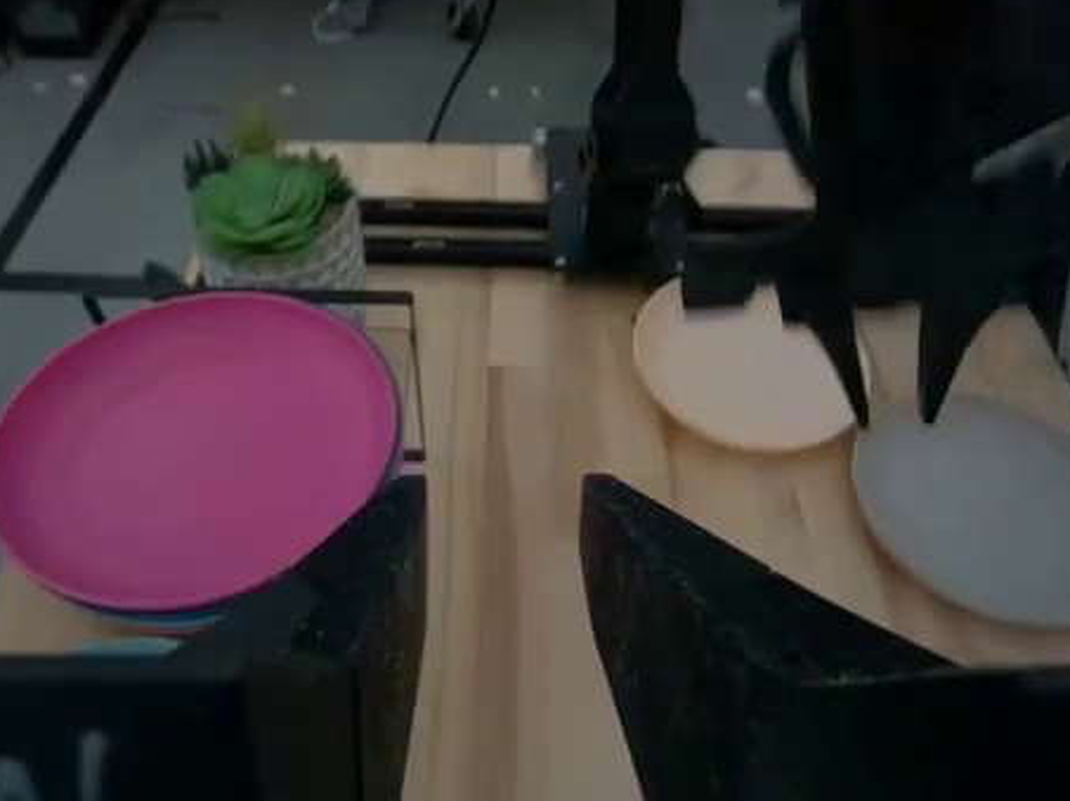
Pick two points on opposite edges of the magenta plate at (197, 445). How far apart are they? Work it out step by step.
Actual size: about 19.3 cm
Opposite edges: (9, 559), (369, 342)
Size in the image = sqrt((369 - 9)^2 + (559 - 342)^2) = 420 px
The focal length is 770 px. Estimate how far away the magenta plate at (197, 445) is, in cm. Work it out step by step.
Distance = focal length * actual size / size in the image = 770 * 19.3 / 420 = 35.4 cm
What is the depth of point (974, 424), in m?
0.60
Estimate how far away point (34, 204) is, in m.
2.02
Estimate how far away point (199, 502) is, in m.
0.36
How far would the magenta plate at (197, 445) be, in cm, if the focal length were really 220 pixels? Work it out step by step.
Distance = focal length * actual size / size in the image = 220 * 19.3 / 420 = 10.1 cm
